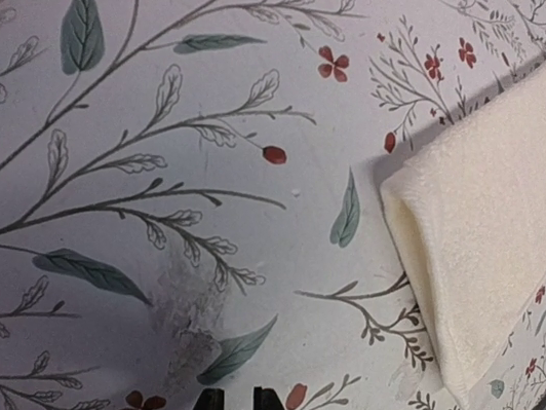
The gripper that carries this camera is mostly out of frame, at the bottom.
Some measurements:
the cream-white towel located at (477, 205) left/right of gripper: Right
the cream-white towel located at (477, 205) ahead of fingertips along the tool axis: 0.063 m
